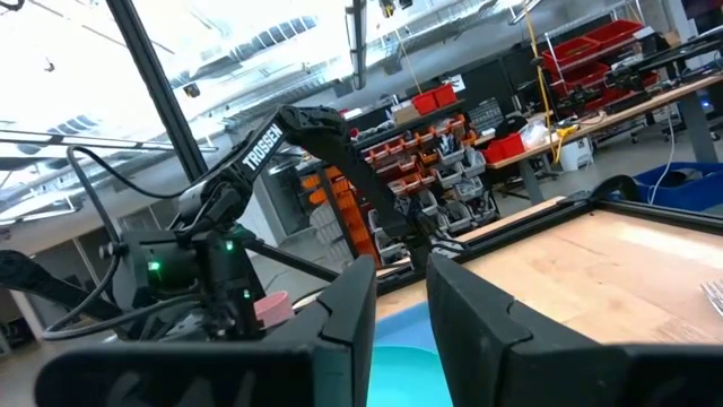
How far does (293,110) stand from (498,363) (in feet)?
1.81

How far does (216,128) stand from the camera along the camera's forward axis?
15.397 ft

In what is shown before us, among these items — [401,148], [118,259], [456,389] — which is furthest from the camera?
[401,148]

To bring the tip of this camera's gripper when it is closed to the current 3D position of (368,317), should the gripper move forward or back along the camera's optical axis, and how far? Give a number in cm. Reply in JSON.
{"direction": "back", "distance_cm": 2.9}

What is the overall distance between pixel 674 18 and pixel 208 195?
5844 mm

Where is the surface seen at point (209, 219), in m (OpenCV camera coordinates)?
(-0.168, 0.016, 0.399)

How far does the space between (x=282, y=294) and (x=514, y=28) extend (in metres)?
5.23

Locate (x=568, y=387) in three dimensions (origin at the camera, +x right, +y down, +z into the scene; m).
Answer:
(0.025, 0.022, 0.043)

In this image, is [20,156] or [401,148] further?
[20,156]

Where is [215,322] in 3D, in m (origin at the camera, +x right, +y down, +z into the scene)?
(-0.149, 0.118, 0.367)

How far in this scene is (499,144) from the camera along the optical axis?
7.692ft

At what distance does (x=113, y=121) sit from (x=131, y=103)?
0.34 m

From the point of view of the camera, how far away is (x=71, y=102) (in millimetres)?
3670

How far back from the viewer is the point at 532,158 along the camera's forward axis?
256.7 centimetres

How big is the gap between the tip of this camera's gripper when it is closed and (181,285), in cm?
33.8

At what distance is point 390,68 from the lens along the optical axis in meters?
4.87

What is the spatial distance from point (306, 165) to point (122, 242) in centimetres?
253.7

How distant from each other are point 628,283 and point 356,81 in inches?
188.40

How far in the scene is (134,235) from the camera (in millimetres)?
362

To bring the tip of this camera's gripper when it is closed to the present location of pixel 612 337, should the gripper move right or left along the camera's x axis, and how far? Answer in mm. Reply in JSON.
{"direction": "right", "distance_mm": 257}

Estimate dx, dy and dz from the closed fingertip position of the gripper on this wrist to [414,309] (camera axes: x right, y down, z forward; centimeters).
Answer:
(7.3, 15.0, 48.4)

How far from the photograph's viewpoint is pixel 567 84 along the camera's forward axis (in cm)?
414.2

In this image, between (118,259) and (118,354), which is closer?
(118,354)

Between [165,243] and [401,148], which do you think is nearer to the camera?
[165,243]

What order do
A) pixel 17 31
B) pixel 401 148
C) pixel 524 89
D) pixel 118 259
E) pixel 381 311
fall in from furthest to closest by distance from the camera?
1. pixel 524 89
2. pixel 17 31
3. pixel 401 148
4. pixel 381 311
5. pixel 118 259

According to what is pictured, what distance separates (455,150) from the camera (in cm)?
230.0

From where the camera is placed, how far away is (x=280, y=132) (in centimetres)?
53.9
